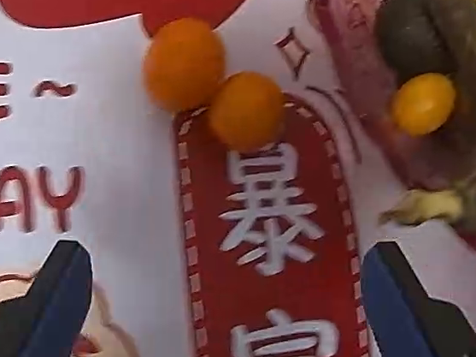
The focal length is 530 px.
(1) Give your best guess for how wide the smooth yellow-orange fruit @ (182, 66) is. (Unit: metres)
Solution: 0.039
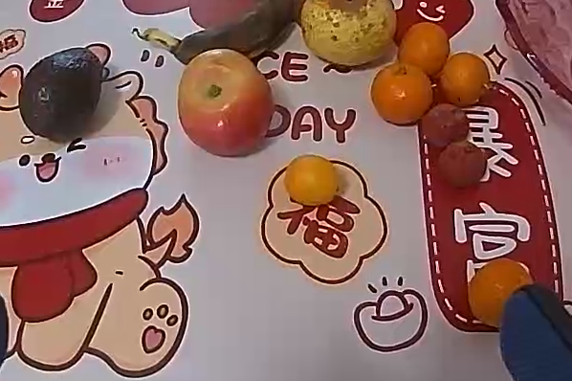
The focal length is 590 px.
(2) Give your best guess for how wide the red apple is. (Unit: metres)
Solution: 0.063
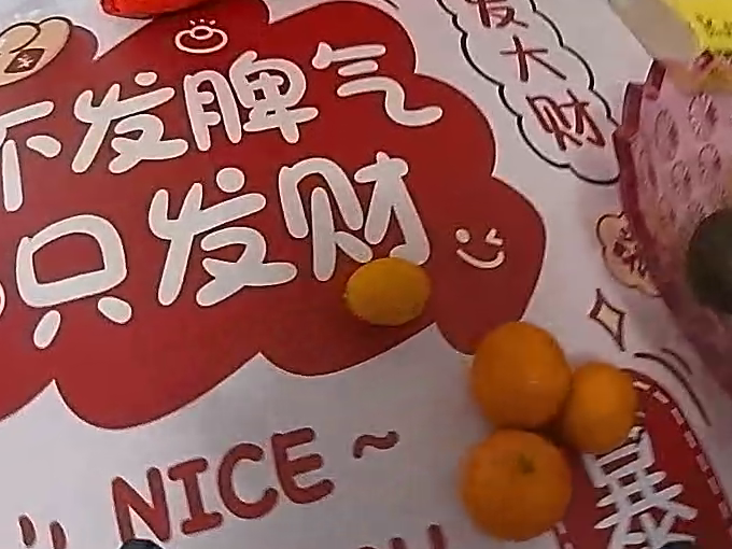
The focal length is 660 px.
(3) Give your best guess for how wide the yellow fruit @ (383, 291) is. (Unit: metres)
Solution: 0.037
